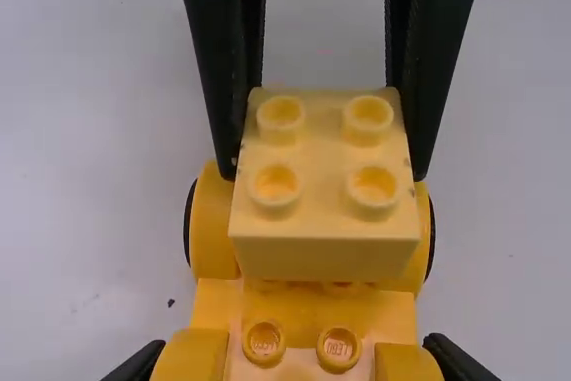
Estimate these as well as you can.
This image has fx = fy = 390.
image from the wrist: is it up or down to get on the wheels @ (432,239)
up
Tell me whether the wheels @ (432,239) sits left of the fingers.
no
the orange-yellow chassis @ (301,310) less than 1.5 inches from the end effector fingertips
yes
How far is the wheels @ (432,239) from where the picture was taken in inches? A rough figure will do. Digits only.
4
